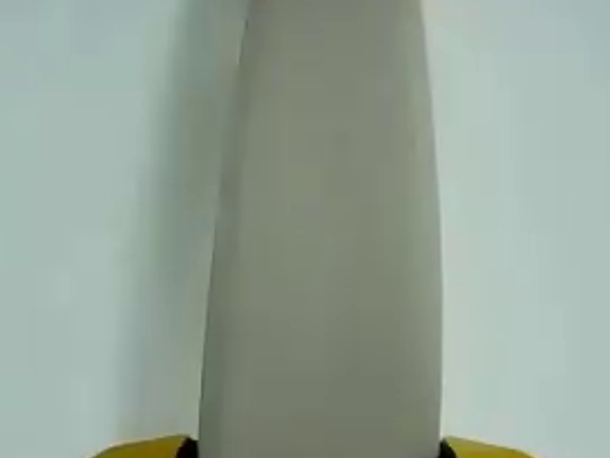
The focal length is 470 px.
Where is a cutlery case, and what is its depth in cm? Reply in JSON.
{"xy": [320, 211], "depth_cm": 10.6}
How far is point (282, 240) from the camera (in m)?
0.104
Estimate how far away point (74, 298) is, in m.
0.161
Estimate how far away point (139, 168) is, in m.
0.178
